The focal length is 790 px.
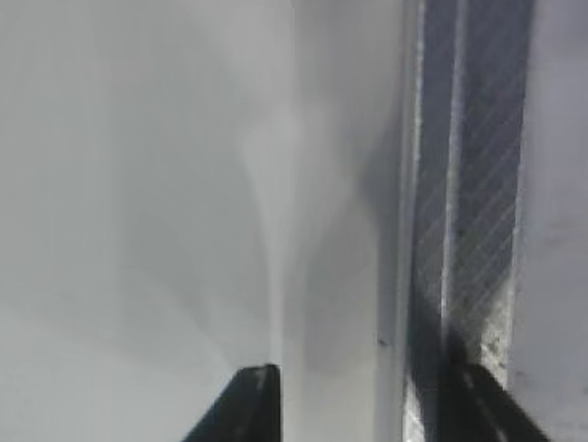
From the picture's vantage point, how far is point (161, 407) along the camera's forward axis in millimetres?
138

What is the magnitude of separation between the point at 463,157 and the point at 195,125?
1.63 inches

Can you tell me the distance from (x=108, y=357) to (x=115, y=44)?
0.052 m

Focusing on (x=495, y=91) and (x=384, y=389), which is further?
(x=384, y=389)

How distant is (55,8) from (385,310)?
69mm

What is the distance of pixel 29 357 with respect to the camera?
0.136m

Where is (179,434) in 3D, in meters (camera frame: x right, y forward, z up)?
(-0.020, 0.140, -0.037)

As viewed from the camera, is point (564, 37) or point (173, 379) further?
point (173, 379)

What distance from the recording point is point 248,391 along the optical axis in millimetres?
106

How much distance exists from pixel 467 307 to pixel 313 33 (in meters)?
0.048

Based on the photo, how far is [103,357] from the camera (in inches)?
5.35

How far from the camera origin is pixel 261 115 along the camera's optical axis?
0.405ft

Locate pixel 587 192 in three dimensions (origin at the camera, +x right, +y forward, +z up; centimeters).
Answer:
(4.6, 12.3, 0.4)

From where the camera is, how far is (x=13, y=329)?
135mm

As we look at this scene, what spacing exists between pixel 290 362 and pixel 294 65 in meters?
0.050

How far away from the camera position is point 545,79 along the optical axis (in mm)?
115

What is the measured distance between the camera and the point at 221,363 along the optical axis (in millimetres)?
136

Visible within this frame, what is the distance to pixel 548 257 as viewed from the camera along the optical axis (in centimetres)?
12.6

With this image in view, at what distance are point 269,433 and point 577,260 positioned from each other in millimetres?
59

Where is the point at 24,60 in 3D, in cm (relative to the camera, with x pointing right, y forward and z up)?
(-4.0, 12.2, 2.4)
